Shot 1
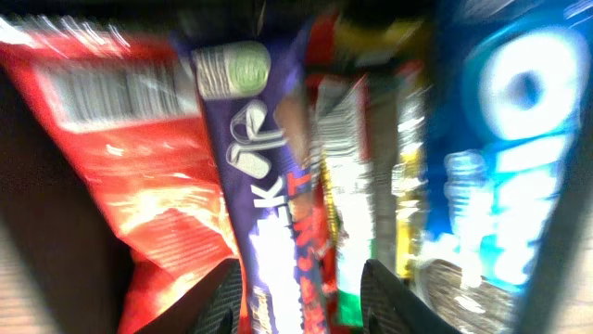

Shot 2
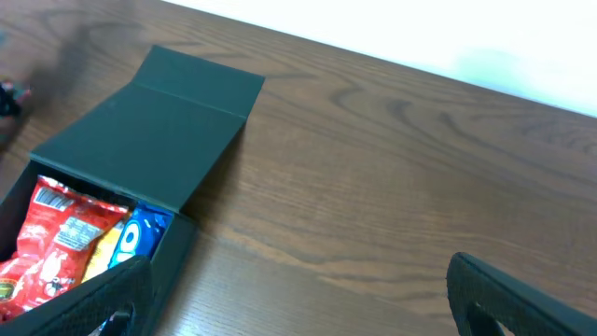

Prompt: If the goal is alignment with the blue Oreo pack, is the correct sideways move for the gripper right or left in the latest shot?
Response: left

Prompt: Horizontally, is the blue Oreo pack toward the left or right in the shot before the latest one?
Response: right

